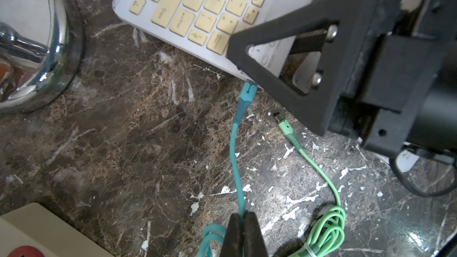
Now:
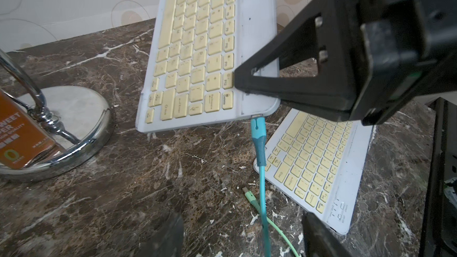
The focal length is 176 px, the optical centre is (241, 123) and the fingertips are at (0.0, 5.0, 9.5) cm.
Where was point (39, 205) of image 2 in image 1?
[47, 138]
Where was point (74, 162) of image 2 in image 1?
[57, 86]
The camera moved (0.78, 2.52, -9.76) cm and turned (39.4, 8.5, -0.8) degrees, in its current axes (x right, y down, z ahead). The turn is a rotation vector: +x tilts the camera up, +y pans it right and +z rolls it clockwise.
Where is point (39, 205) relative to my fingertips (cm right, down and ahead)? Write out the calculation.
Same point in image 1: (47, 138)
Lens distortion: small
Corrected for the turn = (47, 138) rotated by (-39.4, -8.5, 0.8) degrees = (-143, 320)
Shift in x = -143 - 39 = -182 px
Pixels from centre = -143 - 241 = -384 px
Depth = (focal length · move right - pixels from centre · move ahead) / shift = (176 · 0.78 - (-384) · (-9.76)) / (-182) = (137.28 - 3747.84) / (-182) = -3610.56 / (-182) = 19.8 cm
Right of the camera ≈ -23.0 cm
Down from the camera ≈ 8.7 cm
Offset = (right, down, depth) - fingertips = (-23.0, 8.7, 19.8) - (0.0, 5.0, 9.5) = (-23.0, 3.7, 10.3) cm
Between the fingers? no
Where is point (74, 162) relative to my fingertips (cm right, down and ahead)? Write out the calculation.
Same point in image 1: (57, 86)
Lens distortion: small
Corrected for the turn = (57, 86) rotated by (-39.4, -8.5, 0.8) degrees = (-34, 217)
Shift in x = -34 - 74 = -108 px
Pixels from centre = -34 - 241 = -275 px
Depth = (focal length · move right - pixels from centre · move ahead) / shift = (176 · 0.78 - (-275) · (-9.76)) / (-108) = (137.28 - 2684) / (-108) = -2546.72 / (-108) = 23.6 cm
Right of the camera ≈ -22.6 cm
Down from the camera ≈ 5.0 cm
Offset = (right, down, depth) - fingertips = (-22.6, 5.0, 23.6) - (0.0, 5.0, 9.5) = (-22.6, 0.0, 14.1) cm
Between the fingers? no
